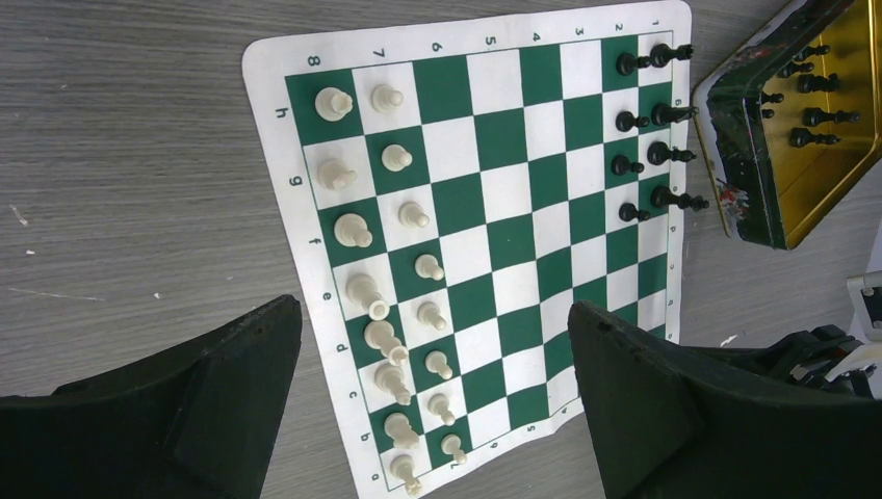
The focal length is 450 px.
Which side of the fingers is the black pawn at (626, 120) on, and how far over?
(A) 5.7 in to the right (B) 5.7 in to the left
(A) 5.7 in to the right
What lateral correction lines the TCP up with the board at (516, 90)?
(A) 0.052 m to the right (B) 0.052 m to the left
(A) 0.052 m to the right
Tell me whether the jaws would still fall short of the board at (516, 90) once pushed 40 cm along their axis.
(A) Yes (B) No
(B) No
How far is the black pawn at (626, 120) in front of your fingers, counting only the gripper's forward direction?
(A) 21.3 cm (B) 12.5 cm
(A) 21.3 cm
